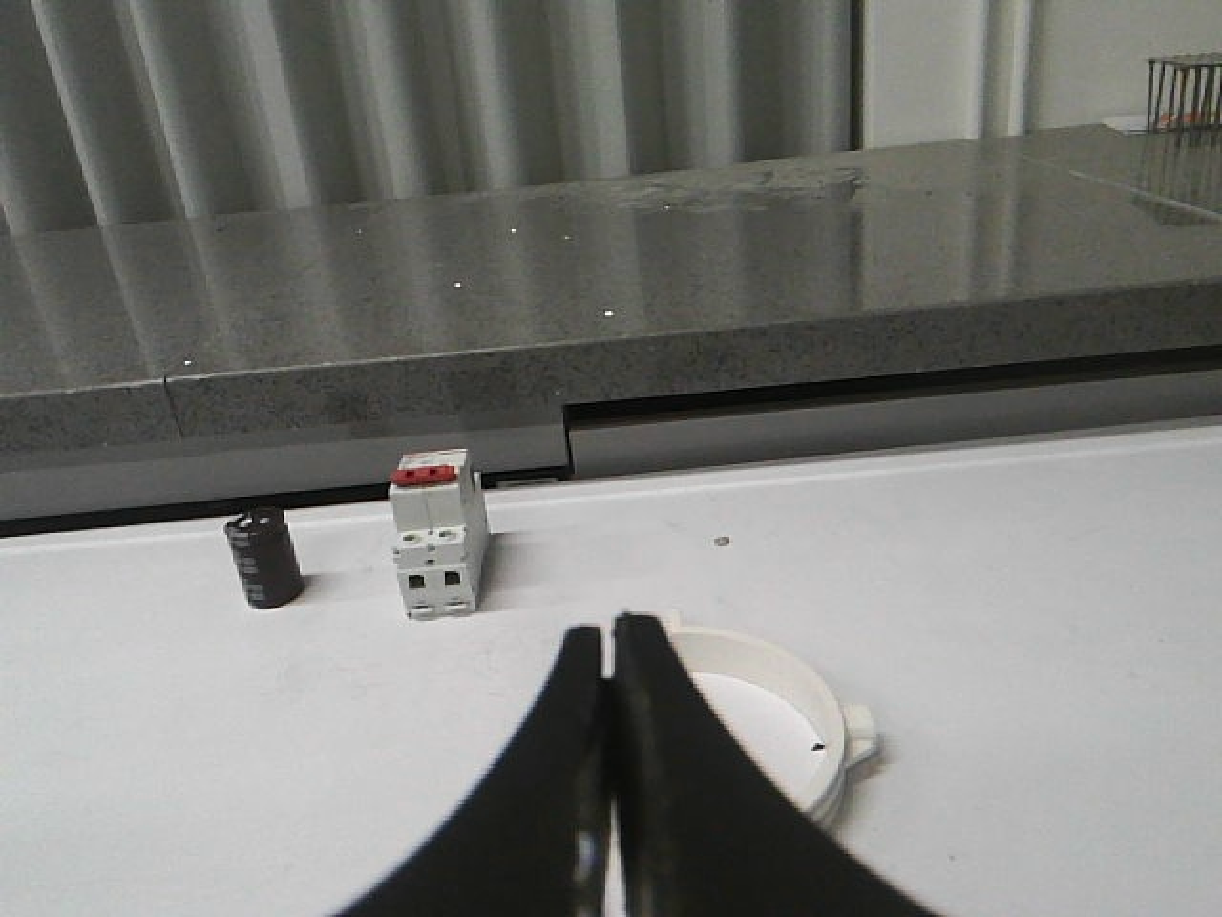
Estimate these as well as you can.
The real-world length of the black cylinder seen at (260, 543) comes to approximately 5.3 centimeters.
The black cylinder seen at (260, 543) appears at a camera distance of 48.6 centimeters.
